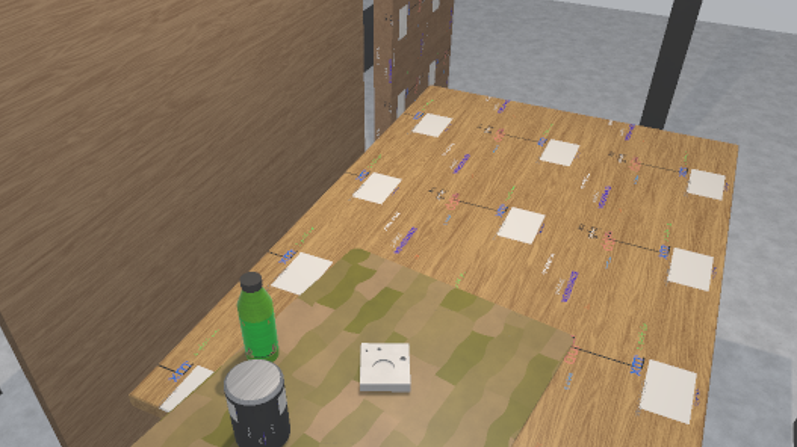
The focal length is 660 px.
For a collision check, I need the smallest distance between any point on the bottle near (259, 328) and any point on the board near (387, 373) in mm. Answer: Approximately 124 millimetres.
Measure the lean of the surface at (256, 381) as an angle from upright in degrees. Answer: Approximately 90°.
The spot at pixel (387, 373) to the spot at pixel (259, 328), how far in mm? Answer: Approximately 194 millimetres.
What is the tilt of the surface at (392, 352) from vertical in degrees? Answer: Approximately 89°.
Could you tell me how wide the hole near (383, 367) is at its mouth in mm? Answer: Approximately 32 millimetres.
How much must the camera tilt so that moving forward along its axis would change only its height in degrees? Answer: Approximately 54°.
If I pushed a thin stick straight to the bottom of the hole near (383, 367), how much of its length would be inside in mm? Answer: Approximately 4 millimetres.
